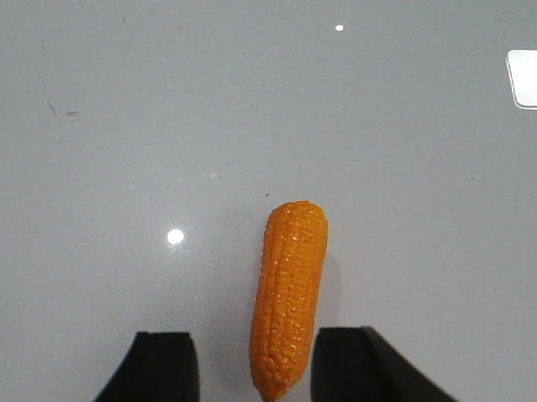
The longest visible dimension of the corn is 13.3 cm.
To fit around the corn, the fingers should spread 3.7 cm.
